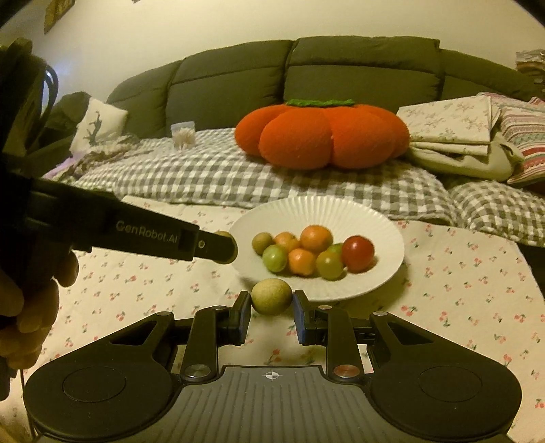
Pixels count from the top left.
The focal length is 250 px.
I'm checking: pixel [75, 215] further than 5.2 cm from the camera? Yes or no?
yes
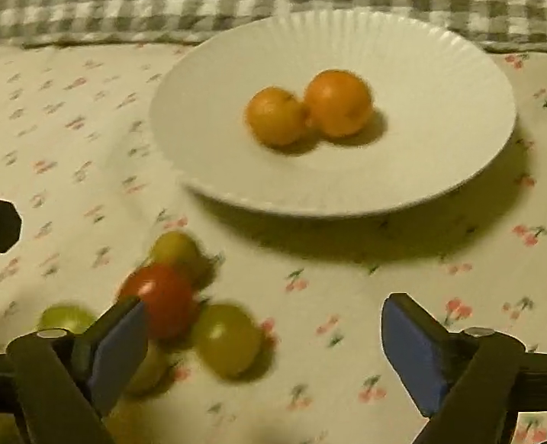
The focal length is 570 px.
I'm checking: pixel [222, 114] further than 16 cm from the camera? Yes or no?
yes
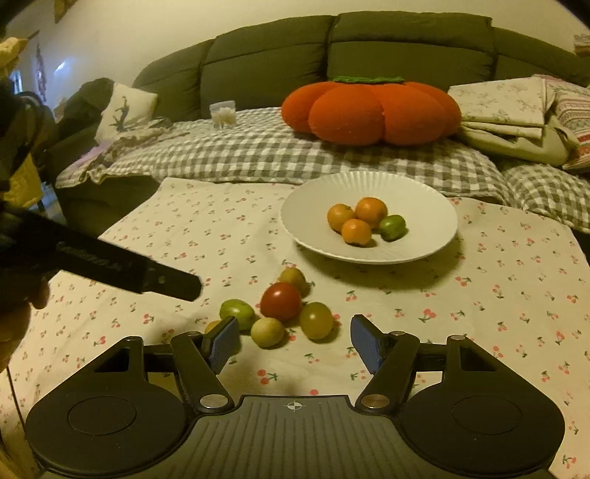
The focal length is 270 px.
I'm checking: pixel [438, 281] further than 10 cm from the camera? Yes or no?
yes
